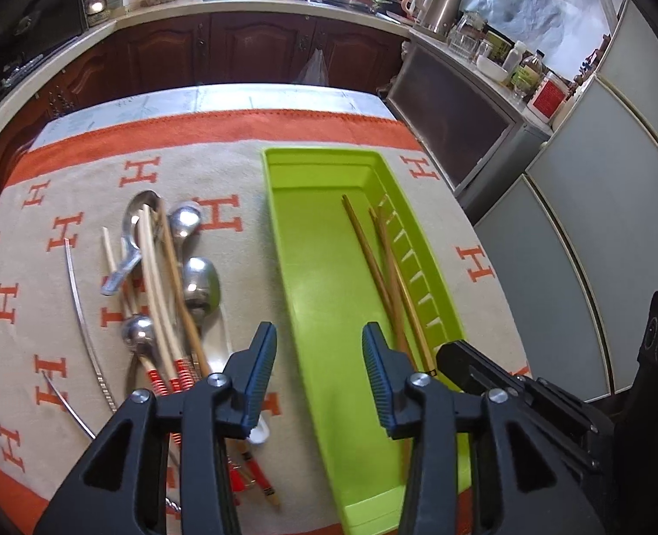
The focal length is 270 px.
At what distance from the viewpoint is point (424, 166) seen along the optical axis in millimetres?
340

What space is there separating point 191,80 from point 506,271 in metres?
1.165

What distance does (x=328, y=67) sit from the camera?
80.9cm

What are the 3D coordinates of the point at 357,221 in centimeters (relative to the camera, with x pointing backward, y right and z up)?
(-24.9, 2.7, 4.3)

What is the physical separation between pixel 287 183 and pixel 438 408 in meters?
0.231

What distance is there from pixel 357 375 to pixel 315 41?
101.8cm

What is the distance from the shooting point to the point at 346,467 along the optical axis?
152mm

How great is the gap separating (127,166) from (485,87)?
30.75 inches

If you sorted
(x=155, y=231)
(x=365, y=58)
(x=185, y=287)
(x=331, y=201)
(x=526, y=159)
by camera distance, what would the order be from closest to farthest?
(x=185, y=287), (x=155, y=231), (x=331, y=201), (x=526, y=159), (x=365, y=58)

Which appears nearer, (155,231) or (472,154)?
(155,231)

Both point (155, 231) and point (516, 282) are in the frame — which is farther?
point (516, 282)

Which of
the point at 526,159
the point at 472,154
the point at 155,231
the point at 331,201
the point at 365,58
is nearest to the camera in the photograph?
the point at 155,231

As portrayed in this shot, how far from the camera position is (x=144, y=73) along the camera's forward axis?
593mm

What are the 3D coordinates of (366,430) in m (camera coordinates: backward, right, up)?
(-0.168, 0.028, -0.118)

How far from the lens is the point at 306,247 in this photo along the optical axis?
22.7 cm

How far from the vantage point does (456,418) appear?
63 mm

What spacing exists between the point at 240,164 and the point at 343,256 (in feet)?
0.484

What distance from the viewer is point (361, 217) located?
0.259 metres

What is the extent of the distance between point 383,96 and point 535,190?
0.763m

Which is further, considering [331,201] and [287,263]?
[331,201]

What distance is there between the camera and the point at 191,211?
0.682ft

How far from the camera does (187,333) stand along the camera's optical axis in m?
0.151

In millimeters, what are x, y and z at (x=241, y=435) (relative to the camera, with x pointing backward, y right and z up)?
(-66, -25, -51)
